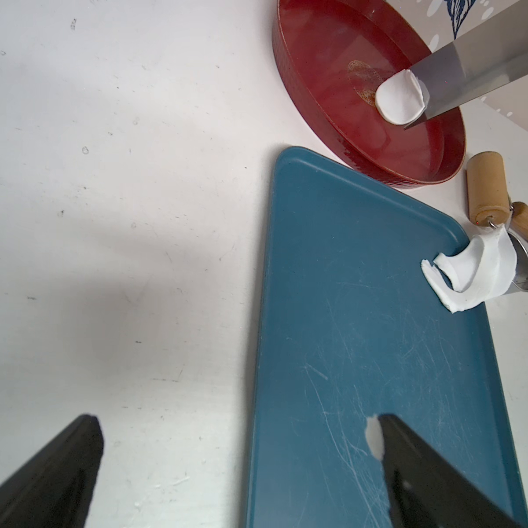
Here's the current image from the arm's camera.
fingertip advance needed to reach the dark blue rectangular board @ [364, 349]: 12.3 centimeters
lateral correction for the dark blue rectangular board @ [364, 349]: right
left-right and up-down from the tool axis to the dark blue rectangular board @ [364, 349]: right: 10.2 centimeters, then down: 8.4 centimeters
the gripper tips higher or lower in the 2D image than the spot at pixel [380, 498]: higher
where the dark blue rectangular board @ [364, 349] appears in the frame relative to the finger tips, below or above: above
